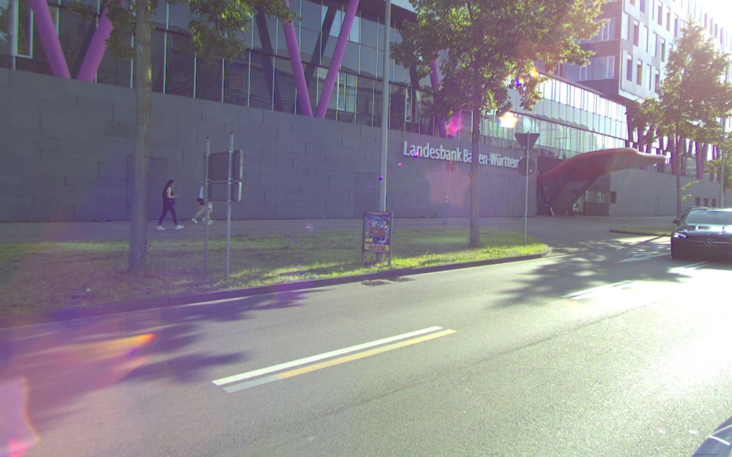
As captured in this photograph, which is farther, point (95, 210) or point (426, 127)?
point (426, 127)

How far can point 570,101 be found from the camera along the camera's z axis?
4300 centimetres

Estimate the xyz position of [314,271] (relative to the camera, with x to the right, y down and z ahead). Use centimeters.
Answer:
(-100, 79, 925)

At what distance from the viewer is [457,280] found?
9253 mm

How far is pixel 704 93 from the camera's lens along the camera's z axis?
25533 mm

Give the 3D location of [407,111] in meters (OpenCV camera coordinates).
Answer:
(2.89, -7.88, 33.24)

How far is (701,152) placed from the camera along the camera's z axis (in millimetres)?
68033

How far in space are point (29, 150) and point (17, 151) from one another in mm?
361

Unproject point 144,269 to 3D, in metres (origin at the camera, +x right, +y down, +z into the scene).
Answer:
(-3.78, 0.66, 8.01)

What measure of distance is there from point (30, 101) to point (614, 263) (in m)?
18.4

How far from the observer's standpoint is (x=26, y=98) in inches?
601

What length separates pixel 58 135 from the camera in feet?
52.4

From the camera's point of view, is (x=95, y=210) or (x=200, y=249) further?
(x=95, y=210)

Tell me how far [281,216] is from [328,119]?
5352 millimetres

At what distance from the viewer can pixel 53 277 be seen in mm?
7689

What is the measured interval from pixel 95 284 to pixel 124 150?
11954mm

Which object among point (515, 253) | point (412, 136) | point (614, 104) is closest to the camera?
point (515, 253)

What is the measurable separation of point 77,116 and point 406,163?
1717cm

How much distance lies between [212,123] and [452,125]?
16755mm

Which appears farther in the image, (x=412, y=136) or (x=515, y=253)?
(x=412, y=136)

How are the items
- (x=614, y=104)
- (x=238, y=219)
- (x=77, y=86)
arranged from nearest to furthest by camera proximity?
1. (x=77, y=86)
2. (x=238, y=219)
3. (x=614, y=104)

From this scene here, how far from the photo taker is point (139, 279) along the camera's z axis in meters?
7.67

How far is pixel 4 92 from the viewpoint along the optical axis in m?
14.8
